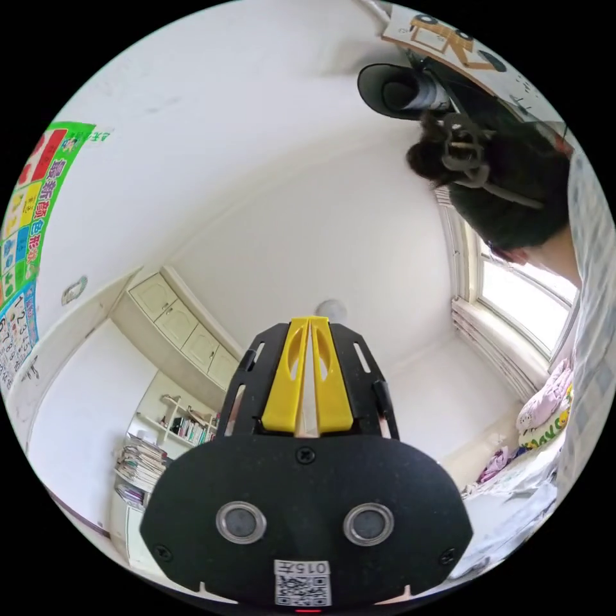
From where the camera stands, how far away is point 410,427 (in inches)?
92.90

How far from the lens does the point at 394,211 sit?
1975mm

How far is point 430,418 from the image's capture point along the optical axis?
7.471 ft

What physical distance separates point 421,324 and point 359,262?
1.679 meters

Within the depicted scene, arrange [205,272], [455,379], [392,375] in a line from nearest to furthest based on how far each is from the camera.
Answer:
[205,272], [455,379], [392,375]

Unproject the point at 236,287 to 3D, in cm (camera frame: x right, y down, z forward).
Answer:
(-91.7, -32.5, 210.8)

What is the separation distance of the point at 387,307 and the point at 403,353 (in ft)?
3.658

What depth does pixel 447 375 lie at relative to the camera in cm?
260.2

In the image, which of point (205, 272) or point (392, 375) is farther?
point (392, 375)

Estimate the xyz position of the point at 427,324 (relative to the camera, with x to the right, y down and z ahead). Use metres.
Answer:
(2.100, 0.196, 2.851)

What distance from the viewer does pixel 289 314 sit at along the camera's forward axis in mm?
2363

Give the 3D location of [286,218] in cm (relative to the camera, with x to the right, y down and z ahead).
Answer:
(-27.1, -107.2, 186.4)

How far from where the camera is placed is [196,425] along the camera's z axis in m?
2.004

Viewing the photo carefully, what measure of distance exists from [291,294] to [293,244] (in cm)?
61.5

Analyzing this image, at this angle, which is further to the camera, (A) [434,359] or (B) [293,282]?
(A) [434,359]

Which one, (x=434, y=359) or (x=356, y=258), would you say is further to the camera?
(x=434, y=359)

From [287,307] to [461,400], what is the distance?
320.3cm

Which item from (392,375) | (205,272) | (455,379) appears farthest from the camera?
(392,375)

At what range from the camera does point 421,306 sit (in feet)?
8.720

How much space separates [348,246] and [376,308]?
101.8 cm

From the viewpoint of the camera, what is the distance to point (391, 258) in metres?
2.248

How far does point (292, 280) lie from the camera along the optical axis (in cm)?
218.8

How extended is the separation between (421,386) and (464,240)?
253.1 cm
